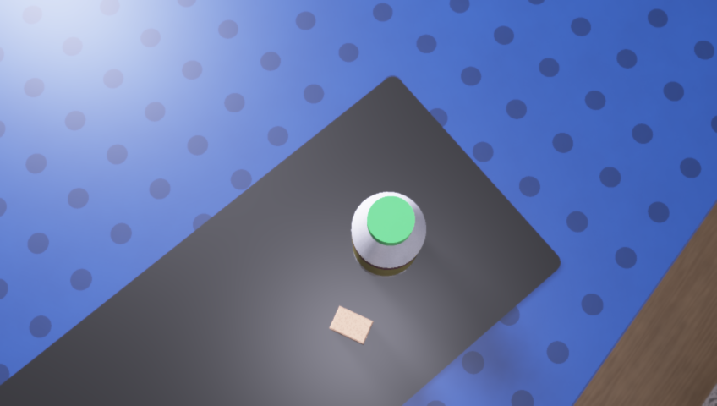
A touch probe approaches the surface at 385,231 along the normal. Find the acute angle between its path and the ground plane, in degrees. 90 deg
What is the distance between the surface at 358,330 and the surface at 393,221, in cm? 8.8 cm
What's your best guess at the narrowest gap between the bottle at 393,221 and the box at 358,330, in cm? 3.4 cm
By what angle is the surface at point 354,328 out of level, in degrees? 0 deg
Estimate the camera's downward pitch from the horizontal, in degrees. 78 deg
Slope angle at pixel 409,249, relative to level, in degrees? 62 deg
